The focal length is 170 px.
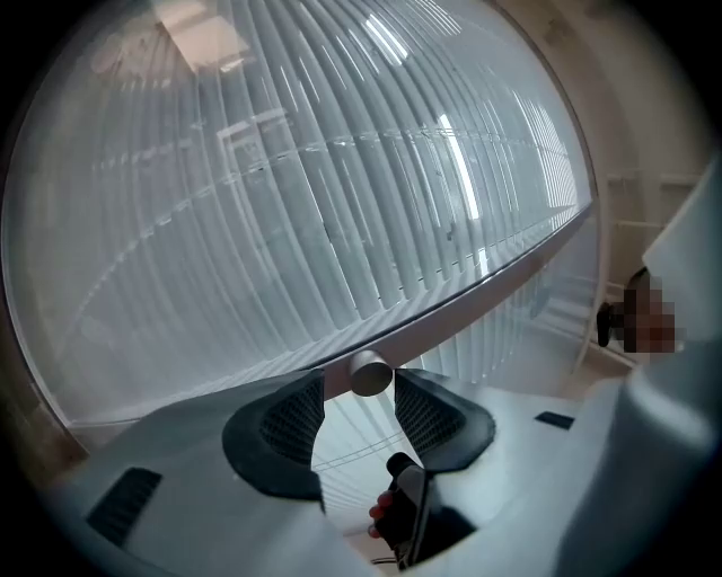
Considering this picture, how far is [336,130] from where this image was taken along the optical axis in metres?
0.132
